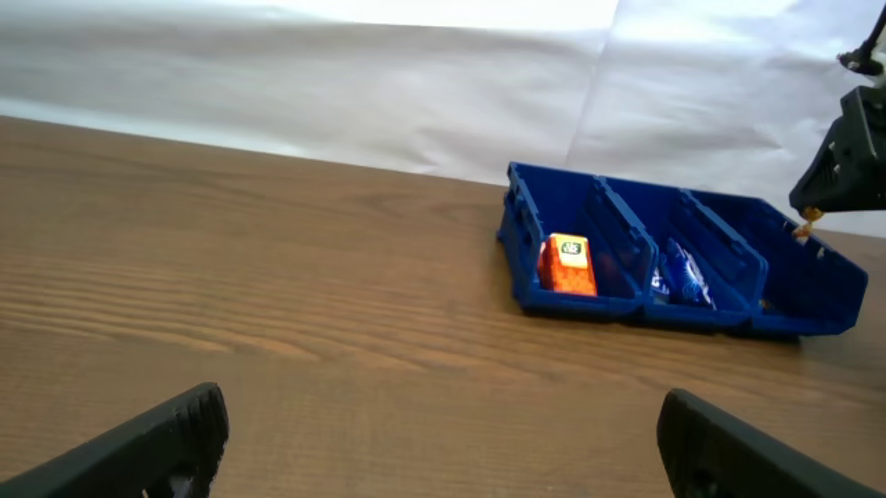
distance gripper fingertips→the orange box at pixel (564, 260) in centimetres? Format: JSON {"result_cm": 31.7}
